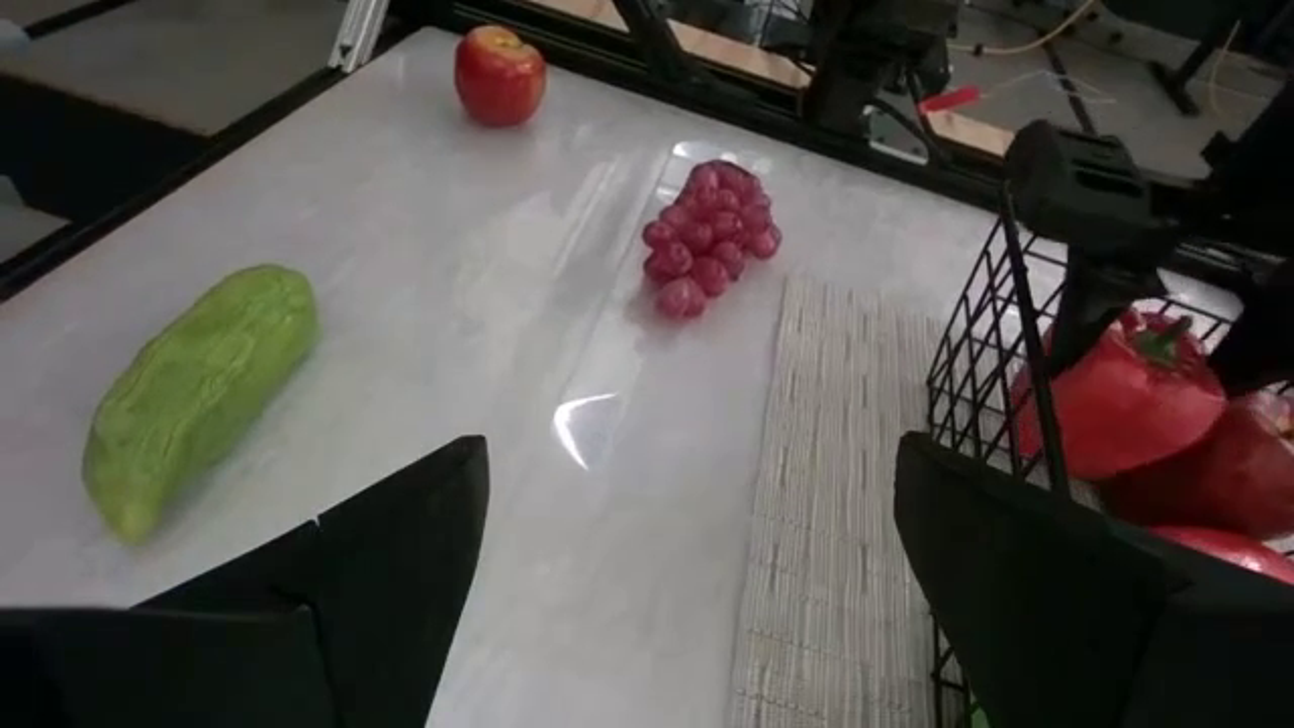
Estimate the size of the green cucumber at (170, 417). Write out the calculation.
Actual size ≈ 11.8 cm
Endpoints: (95, 505), (296, 272)
Size in the image = √((296 - 95)² + (505 - 272)²) = 308 px
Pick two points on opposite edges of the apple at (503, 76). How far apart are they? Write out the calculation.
Actual size ≈ 6.0 cm
Endpoints: (455, 76), (544, 76)
Size in the image = 544 - 455 = 89 px
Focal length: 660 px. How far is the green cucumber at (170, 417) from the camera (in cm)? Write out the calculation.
Distance from the camera = focal length · actual size / size in the image = 660 · 11.8 / 308 = 25.3 cm
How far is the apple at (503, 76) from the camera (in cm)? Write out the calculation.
Distance from the camera = focal length · actual size / size in the image = 660 · 6.0 / 89 = 44.5 cm
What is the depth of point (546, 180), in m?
0.448
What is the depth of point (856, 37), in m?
0.482
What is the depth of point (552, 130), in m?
0.496
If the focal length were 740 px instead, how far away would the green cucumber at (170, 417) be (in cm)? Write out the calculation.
Distance from the camera = focal length · actual size / size in the image = 740 · 11.8 / 308 = 28.4 cm
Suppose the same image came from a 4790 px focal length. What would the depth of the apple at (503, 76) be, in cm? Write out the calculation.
Distance from the camera = focal length · actual size / size in the image = 4790 · 6.0 / 89 = 322.9 cm
